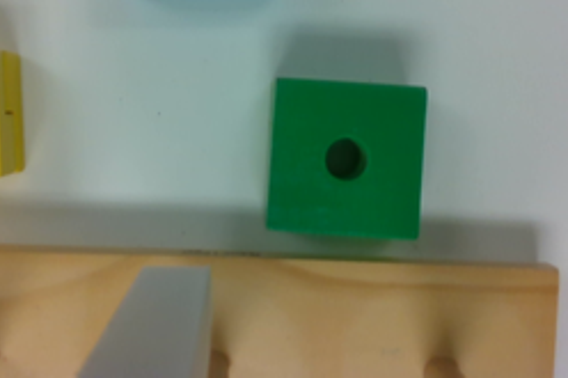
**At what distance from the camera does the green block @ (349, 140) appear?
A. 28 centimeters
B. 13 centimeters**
A. 28 centimeters

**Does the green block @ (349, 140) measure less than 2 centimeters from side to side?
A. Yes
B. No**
B. No

